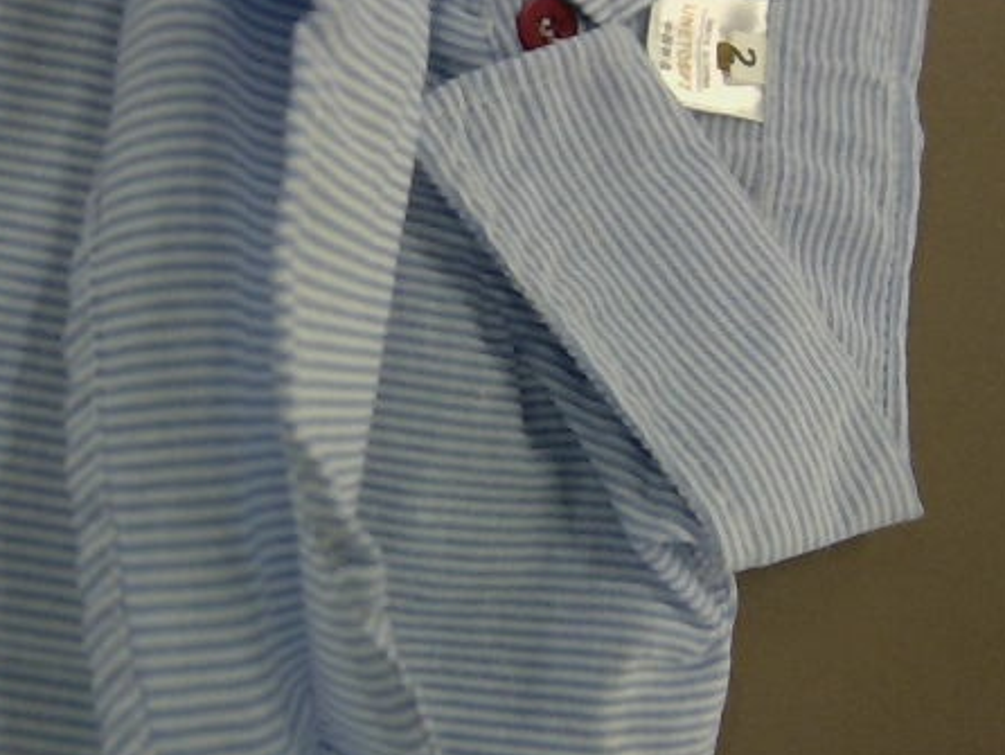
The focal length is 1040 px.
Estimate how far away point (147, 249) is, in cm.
15.5
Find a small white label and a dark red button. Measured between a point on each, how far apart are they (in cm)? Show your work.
Small white label: at (708, 34), depth ≈ 19.7 cm
Dark red button: at (546, 19), depth ≈ 18.6 cm
Offset across the image ≈ 3.3 cm
Depth offset = 19.7 − 18.6 = 1.1 cm
Distance = √(offset across the image² + depth offset²) = √(3.3² + 1.1²) = 3.5 cm
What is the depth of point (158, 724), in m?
0.15
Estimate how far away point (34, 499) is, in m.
0.16
